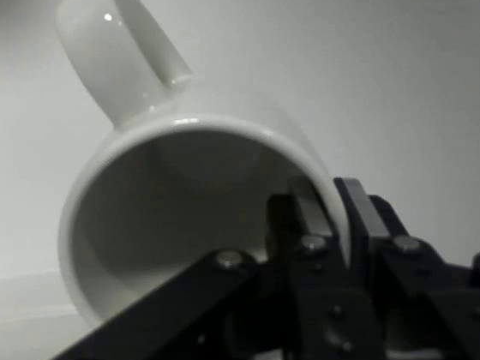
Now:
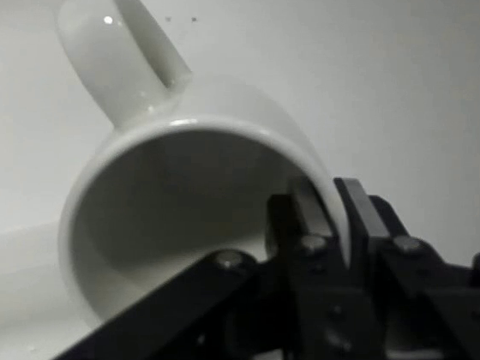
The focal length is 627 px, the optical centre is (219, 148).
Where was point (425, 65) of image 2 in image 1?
[379, 149]
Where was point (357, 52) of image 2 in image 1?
[313, 133]
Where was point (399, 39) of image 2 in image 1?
[353, 123]
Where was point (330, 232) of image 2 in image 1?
on the gripper
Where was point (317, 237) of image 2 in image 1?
on the gripper
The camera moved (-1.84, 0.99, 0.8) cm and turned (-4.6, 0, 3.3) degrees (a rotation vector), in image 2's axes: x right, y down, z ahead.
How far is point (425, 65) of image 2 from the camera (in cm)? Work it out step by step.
In image 1: (379, 149)
Lens distortion: small
With the camera's turn undone = (379, 149) rotated by (4.6, 0, -3.3) degrees = (378, 89)
Parallax in x = 378 − 425 = -47 px
Pixels from centre = 378 − 219 = 159 px
Depth = (focal length × move right − pixels from centre × move ahead) ÷ parallax = (627 × (-1.84) − 159 × 0.8) ÷ (-47) = (-1153.68 − 127.2) ÷ (-47) = -1280.88 ÷ (-47) = 27.3 cm
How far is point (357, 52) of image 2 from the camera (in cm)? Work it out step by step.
In image 1: (313, 133)
Lens distortion: small
With the camera's turn undone = (313, 133) rotated by (4.6, 0, -3.3) degrees = (311, 77)
Parallax in x = 311 − 357 = -46 px
Pixels from centre = 311 − 219 = 92 px
Depth = (focal length × move right − pixels from centre × move ahead) ÷ parallax = (627 × (-1.84) − 92 × 0.8) ÷ (-46) = (-1153.68 − 73.6) ÷ (-46) = -1227.28 ÷ (-46) = 26.7 cm
